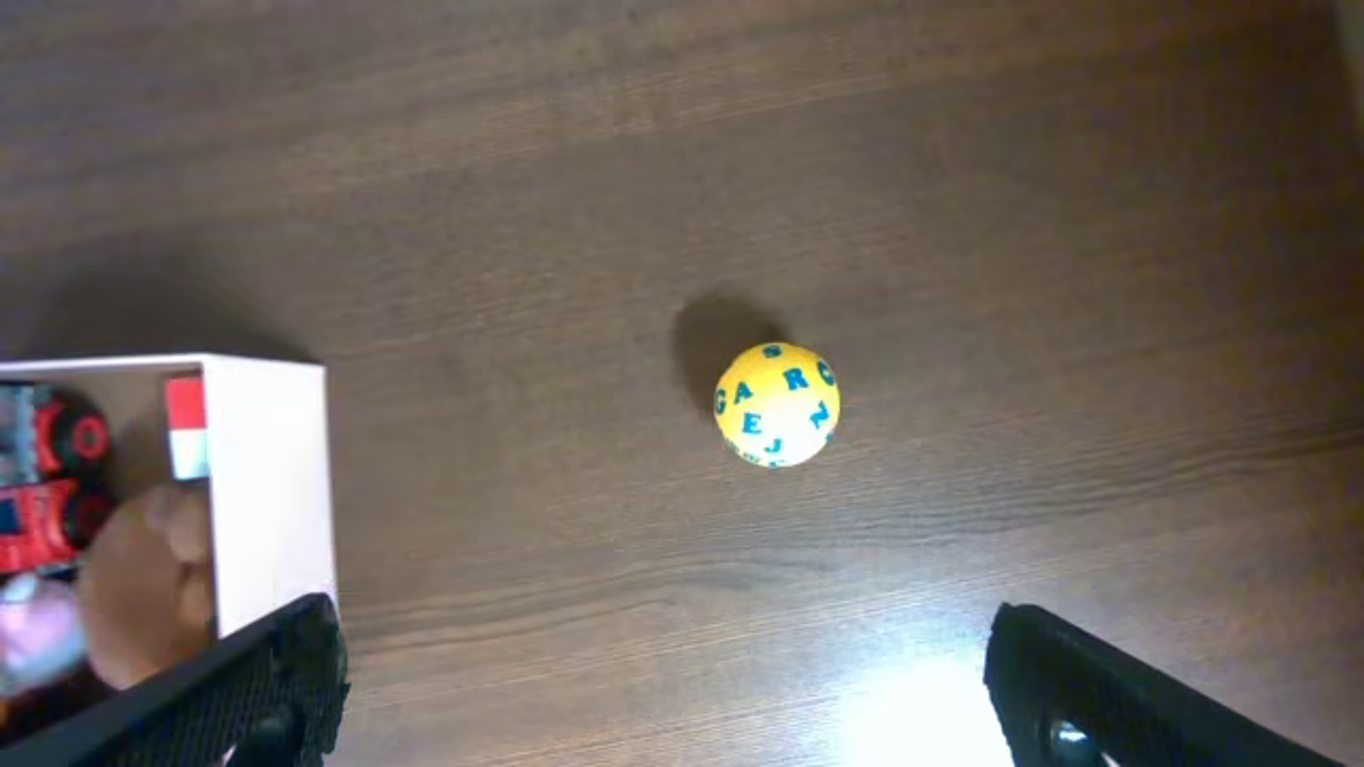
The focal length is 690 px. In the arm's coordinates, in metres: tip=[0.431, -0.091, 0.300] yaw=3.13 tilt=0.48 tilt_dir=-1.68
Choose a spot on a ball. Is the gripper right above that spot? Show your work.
Ball: at (778, 384)
Going straight down, the gripper lands at: (651, 469)
Offset right in the picture ≈ 0.061 m
Offset up in the picture ≈ 0.047 m
Picture right, in the arm's axes = (cos(yaw), sin(yaw)) = (cos(3.13), sin(3.13)) = (-1.000, 0.012)
Picture up, in the arm's axes = (-sin(yaw), cos(yaw)) = (-0.012, -1.000)
Move = offset right × picture right + offset up × picture up = 0.061 × (-1.000, 0.012) + 0.047 × (-0.012, -1.000) = (-0.062, -0.046) m
New position = tip + move = (0.431, -0.091) + (-0.062, -0.046) = (0.369, -0.137) m
Distance to move = √((-0.062)² + (-0.046)²) = 0.077 m
Lined up (within 0.02 m)? 0.077 ≥ 0.02, so no
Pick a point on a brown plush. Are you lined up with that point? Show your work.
Brown plush: at (143, 586)
Going straight down, the gripper lands at: (651, 469)
Offset right in the picture ≈ -0.239 m
Offset up in the picture ≈ -0.051 m
Picture right, in the arm's axes = (cos(yaw), sin(yaw)) = (cos(3.13), sin(3.13)) = (-1.000, 0.012)
Picture up, in the arm's axes = (-sin(yaw), cos(yaw)) = (-0.012, -1.000)
Move = offset right × picture right + offset up × picture up = -0.239 × (-1.000, 0.012) + (-0.051) × (-0.012, -1.000) = (0.240, 0.048) m
New position = tip + move = (0.431, -0.091) + (0.240, 0.048) = (0.671, -0.043) m
Distance to move = √(0.240² + 0.048²) = 0.245 m
Lined up (within 0.02 m)? 0.245 ≥ 0.02, so no
